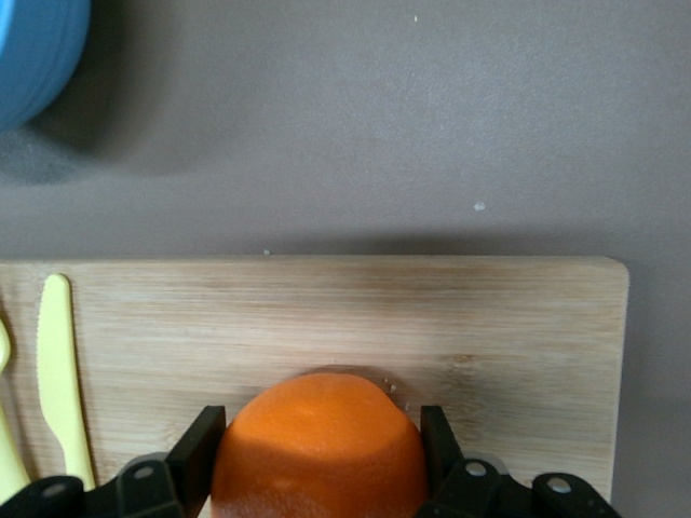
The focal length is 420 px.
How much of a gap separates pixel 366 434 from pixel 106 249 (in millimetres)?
148

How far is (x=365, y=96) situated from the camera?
0.161 metres

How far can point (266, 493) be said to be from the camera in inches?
4.57

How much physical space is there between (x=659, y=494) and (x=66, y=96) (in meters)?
0.299

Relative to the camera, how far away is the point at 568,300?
0.150 meters

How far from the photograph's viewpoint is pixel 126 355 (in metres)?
0.186

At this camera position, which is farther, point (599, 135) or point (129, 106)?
point (129, 106)

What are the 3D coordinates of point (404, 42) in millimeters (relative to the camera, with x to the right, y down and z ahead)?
(21, -82, 155)

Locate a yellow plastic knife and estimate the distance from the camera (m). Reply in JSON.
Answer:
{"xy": [59, 372], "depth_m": 0.189}

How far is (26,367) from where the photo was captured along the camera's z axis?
195 millimetres

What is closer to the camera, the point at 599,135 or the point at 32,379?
the point at 599,135

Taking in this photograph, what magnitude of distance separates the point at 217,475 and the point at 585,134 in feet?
0.555

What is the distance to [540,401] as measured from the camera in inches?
6.21

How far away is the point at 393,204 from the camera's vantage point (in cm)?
16.6

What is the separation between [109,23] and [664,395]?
26.8 centimetres

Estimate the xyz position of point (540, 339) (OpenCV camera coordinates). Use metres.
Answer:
(0.071, 0.028, 0.154)

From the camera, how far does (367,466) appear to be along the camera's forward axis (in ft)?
0.392

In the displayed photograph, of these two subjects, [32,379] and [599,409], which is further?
[32,379]
